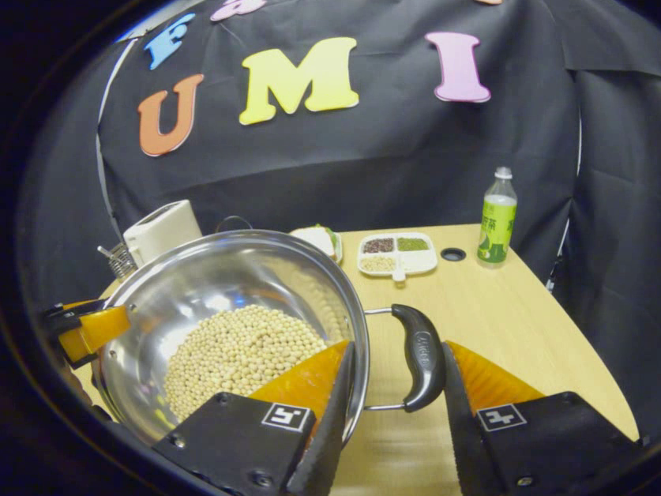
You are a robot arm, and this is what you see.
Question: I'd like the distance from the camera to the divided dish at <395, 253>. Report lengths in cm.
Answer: 51.7cm

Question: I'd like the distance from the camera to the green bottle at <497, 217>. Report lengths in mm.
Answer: 368mm

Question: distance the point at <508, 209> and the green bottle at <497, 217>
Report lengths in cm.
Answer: 2.6cm

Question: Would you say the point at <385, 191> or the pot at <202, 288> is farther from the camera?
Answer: the point at <385, 191>

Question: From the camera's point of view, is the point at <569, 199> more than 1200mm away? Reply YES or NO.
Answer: NO

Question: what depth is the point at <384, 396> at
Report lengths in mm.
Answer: 253mm

